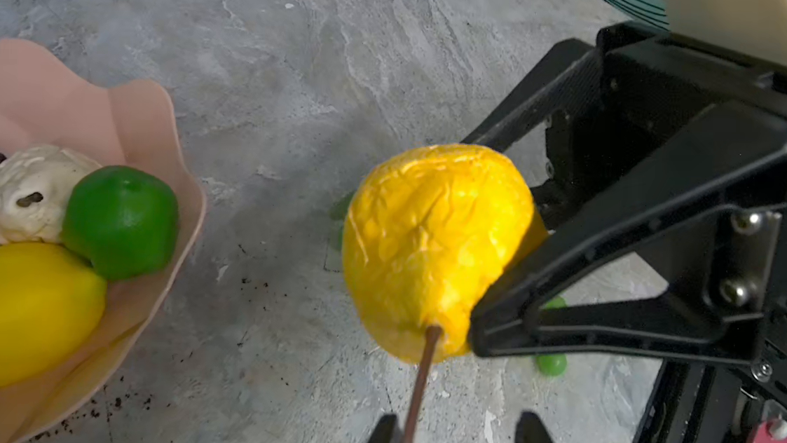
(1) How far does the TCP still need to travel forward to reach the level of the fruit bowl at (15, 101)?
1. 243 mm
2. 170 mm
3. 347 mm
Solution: 1
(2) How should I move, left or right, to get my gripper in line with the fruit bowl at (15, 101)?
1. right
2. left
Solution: 2
